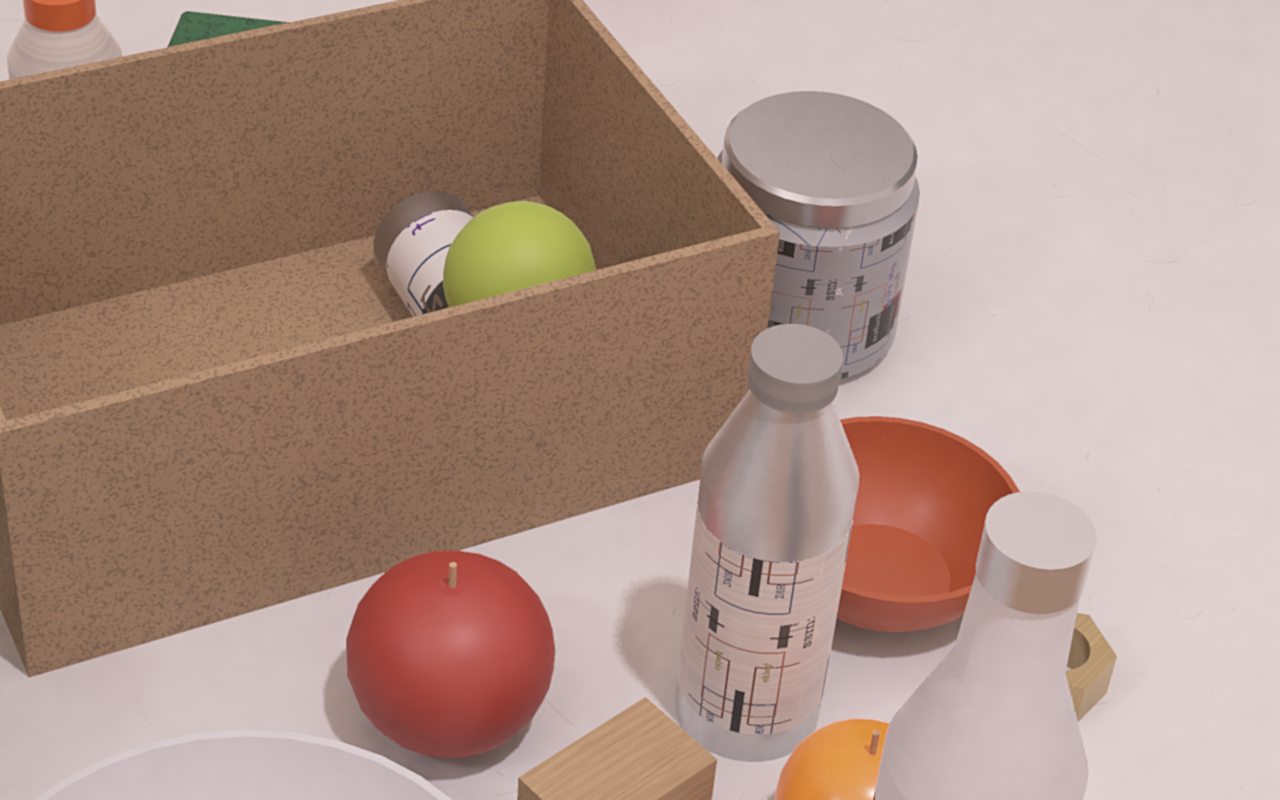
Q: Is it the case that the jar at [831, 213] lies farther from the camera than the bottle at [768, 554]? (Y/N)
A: Y
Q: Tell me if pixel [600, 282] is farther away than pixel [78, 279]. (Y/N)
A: N
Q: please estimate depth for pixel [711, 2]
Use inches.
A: 50.9 in
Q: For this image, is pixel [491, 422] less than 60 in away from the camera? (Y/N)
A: Y
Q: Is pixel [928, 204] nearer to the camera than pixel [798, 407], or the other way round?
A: Pixel [798, 407]
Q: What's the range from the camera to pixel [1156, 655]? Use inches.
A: 38.0 in
